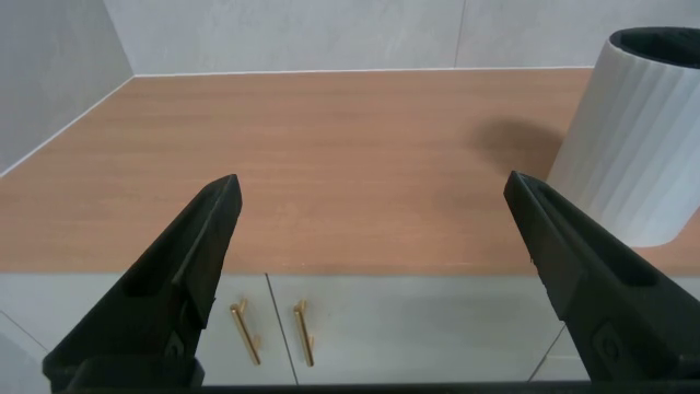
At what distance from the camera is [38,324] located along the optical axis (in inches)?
19.04

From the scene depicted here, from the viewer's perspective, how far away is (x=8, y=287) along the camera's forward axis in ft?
1.385

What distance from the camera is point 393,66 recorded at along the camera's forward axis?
85.0 cm

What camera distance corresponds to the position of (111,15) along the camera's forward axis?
0.779 m

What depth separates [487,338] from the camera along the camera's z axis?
0.508 meters

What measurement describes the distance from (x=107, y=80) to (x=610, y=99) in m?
0.925

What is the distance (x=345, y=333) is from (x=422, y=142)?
32.4 cm

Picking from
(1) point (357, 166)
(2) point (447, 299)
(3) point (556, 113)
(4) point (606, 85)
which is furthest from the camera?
(3) point (556, 113)

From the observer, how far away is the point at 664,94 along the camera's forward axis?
304 mm

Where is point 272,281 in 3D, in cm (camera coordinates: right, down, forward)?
(-8.7, 9.3, 40.7)

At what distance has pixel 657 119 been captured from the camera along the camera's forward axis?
316mm

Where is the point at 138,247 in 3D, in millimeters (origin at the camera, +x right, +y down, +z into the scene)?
(-249, 56, 416)

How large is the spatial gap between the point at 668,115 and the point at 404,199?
0.278 m

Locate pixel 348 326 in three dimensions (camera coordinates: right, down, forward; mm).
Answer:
(0, 171, 480)

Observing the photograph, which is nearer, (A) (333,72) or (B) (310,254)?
(B) (310,254)

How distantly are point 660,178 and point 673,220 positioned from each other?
0.218 feet

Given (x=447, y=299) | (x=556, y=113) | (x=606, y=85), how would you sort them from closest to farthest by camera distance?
(x=606, y=85) < (x=447, y=299) < (x=556, y=113)

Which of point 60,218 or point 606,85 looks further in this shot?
point 60,218

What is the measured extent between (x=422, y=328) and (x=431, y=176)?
214 mm

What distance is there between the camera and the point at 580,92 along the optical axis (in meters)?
0.738

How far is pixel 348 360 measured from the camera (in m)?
0.561

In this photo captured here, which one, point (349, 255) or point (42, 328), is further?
point (42, 328)

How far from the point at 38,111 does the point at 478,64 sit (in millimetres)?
909
